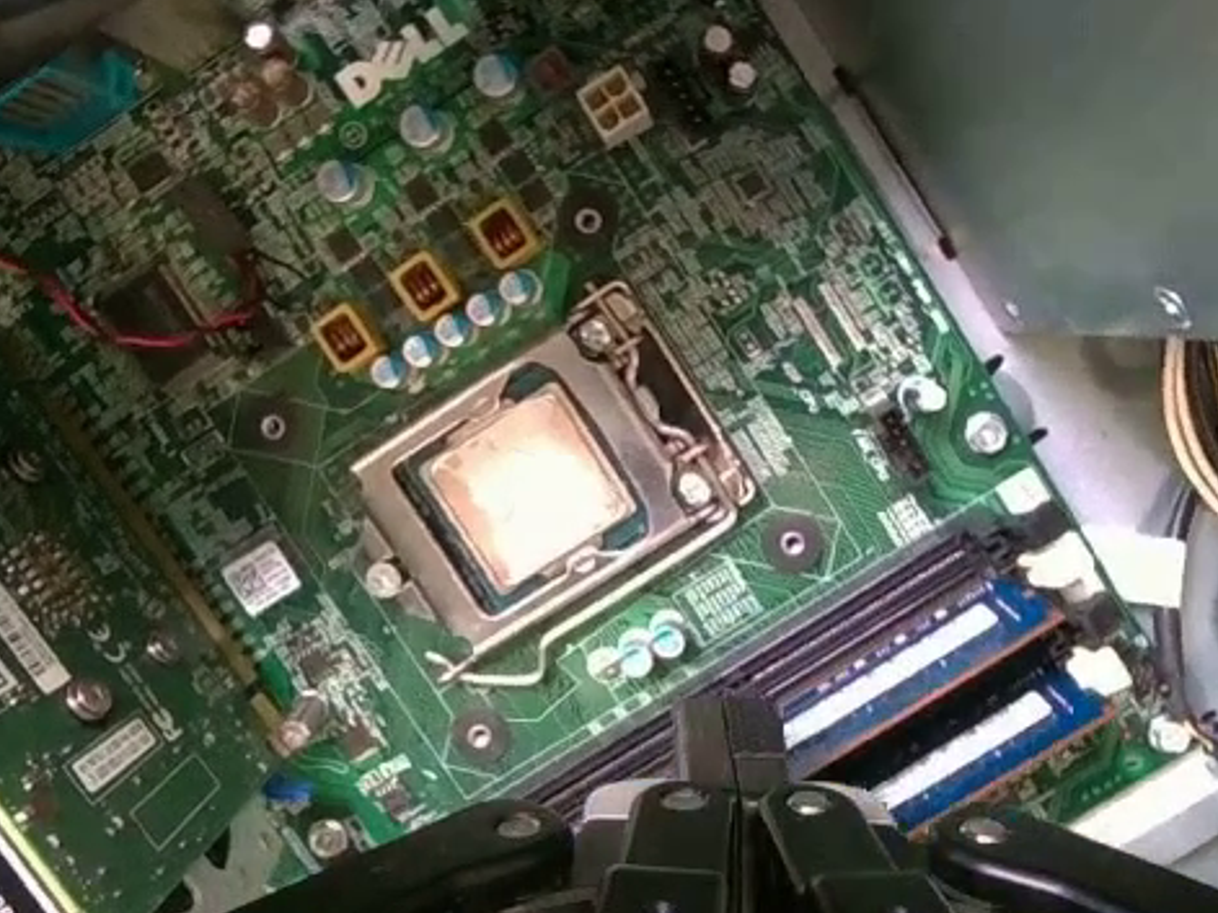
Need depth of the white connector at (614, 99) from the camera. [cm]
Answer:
18 cm
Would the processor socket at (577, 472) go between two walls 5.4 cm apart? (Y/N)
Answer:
N
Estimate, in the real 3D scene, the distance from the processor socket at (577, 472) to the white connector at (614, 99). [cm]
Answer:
7 cm
